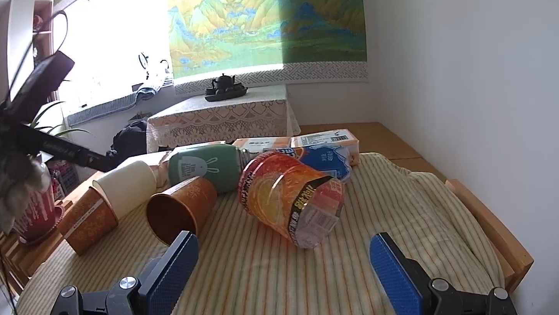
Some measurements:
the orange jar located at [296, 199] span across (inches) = 2.9
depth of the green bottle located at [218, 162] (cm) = 33.4
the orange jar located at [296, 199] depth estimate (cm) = 22.1
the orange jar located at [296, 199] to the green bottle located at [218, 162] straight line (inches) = 6.2
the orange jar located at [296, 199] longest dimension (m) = 0.123
